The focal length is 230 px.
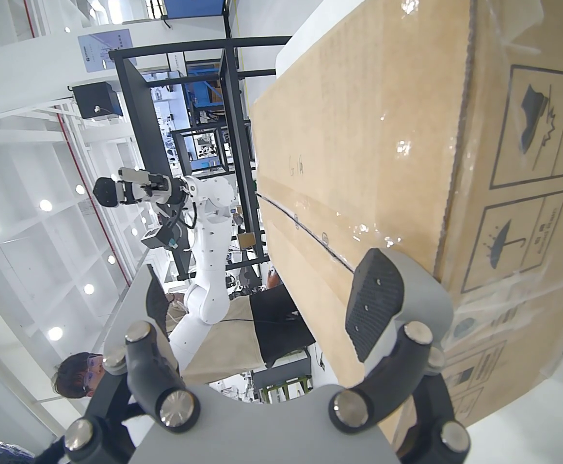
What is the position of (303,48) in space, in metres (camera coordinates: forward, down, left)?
(0.466, -0.369, -0.043)

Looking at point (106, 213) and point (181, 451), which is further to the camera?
point (106, 213)

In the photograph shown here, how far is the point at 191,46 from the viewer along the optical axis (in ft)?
2.24

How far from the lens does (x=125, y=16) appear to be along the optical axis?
336.1 centimetres

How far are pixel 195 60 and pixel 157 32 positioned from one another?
0.66 m

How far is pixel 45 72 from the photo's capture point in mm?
2660

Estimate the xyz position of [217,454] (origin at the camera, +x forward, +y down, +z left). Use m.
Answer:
(0.047, 0.048, 0.014)

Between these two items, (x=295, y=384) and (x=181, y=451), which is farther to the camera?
(x=295, y=384)

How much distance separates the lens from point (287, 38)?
2.577 ft

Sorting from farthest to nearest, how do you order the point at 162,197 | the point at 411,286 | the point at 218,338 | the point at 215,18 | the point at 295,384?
1. the point at 215,18
2. the point at 295,384
3. the point at 218,338
4. the point at 162,197
5. the point at 411,286

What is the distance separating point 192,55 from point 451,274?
4.32 meters

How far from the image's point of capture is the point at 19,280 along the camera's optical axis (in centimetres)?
240.4

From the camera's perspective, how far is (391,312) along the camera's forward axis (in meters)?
0.08

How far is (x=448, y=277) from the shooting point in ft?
0.26

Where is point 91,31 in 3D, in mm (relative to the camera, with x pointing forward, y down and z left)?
(2816, -2674, 2524)

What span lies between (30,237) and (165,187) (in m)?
3.68

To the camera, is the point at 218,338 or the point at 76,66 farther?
the point at 76,66

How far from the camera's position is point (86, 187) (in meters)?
3.80

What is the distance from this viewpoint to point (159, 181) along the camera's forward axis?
44.2 centimetres

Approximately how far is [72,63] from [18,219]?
6.891 ft

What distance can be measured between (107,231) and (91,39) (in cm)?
295.2

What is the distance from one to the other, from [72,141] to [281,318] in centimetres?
461.4

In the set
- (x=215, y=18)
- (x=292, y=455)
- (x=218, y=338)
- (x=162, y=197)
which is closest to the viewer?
(x=292, y=455)
